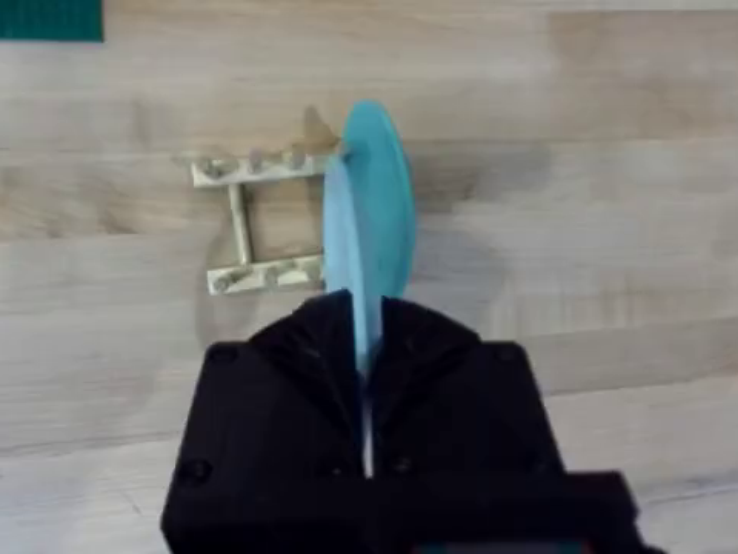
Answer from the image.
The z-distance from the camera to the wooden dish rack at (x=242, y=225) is 14.1 in.
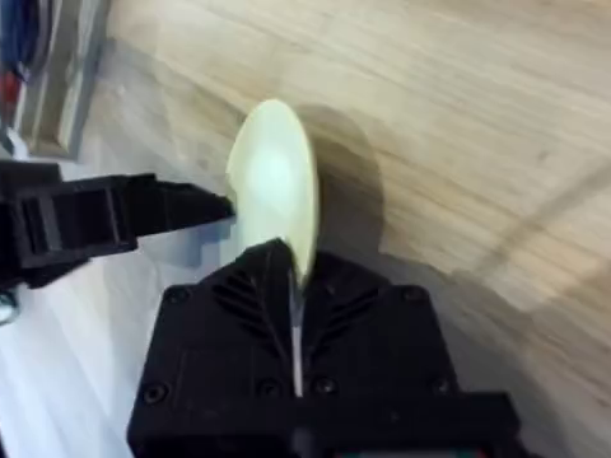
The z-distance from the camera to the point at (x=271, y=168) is 8.6 in.
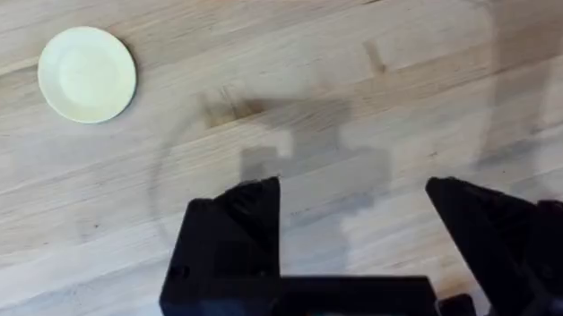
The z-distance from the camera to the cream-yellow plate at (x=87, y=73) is 15.8 in.
